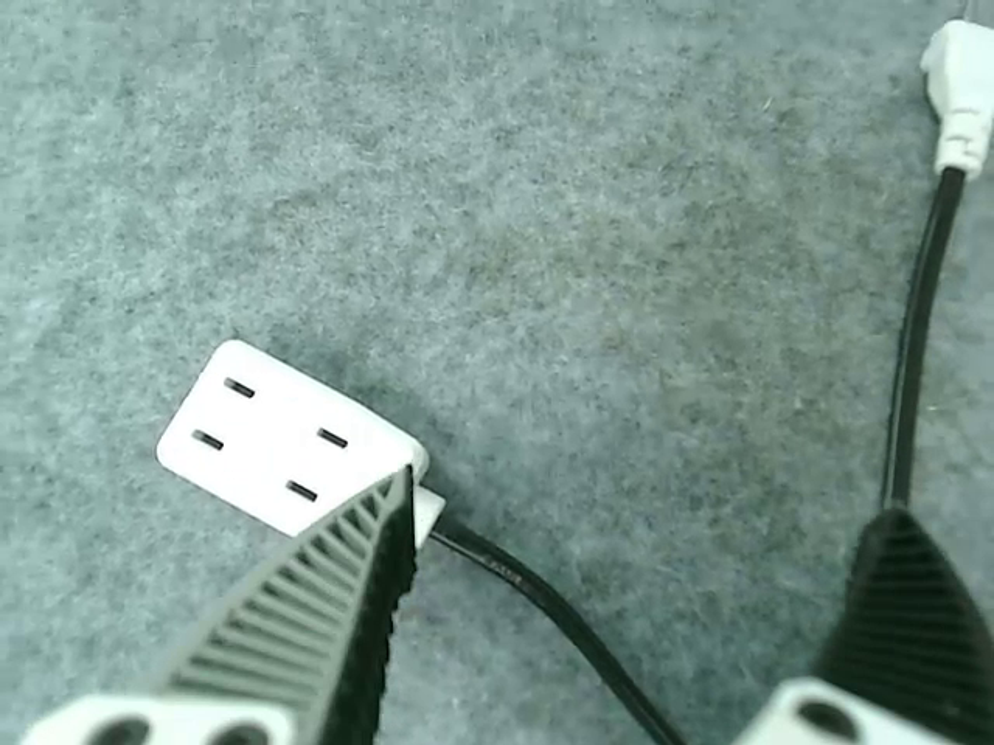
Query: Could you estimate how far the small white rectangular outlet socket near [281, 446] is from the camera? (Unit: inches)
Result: 4.7
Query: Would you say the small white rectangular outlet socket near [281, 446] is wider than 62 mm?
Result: no
